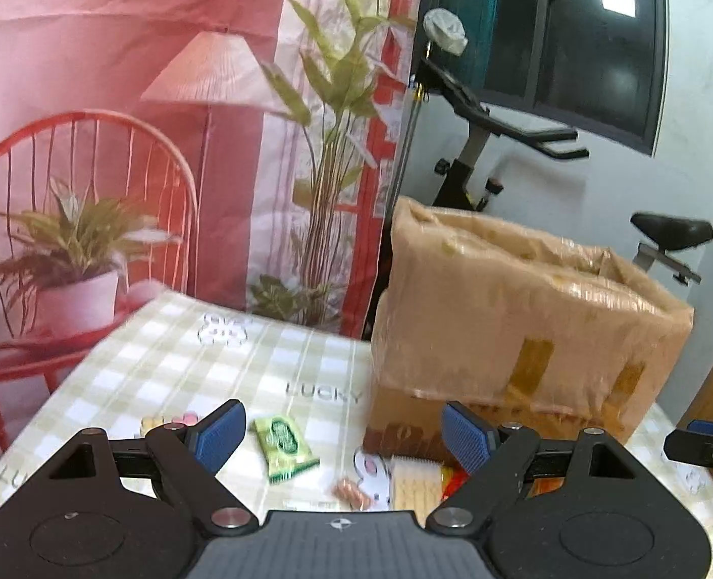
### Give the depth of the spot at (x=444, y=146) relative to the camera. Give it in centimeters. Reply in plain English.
Measured from the camera, the spot at (x=444, y=146) is 146.9 cm away.

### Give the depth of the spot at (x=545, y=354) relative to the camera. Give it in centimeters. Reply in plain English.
Measured from the camera, the spot at (x=545, y=354) is 27.6 cm away.

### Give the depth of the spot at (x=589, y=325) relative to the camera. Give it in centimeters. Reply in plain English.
Measured from the camera, the spot at (x=589, y=325) is 25.9 cm away.

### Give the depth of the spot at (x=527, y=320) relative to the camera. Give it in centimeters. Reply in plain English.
Measured from the camera, the spot at (x=527, y=320) is 26.7 cm away.

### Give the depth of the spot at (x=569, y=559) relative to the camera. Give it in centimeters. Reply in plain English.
Measured from the camera, the spot at (x=569, y=559) is 4.1 cm away.

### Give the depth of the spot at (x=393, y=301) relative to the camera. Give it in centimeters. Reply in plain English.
Measured from the camera, the spot at (x=393, y=301) is 29.5 cm away.

